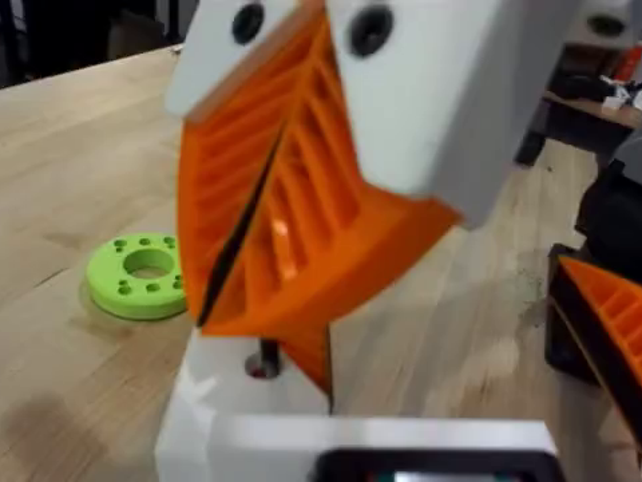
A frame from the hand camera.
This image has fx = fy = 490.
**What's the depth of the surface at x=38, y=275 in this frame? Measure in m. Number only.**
0.38

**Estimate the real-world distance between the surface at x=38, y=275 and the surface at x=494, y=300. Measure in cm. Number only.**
39

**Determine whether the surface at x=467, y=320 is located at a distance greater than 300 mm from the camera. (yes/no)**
Yes.

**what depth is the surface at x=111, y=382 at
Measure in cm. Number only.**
31

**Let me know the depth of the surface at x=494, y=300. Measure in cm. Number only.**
46

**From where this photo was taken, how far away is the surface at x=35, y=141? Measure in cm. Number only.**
54

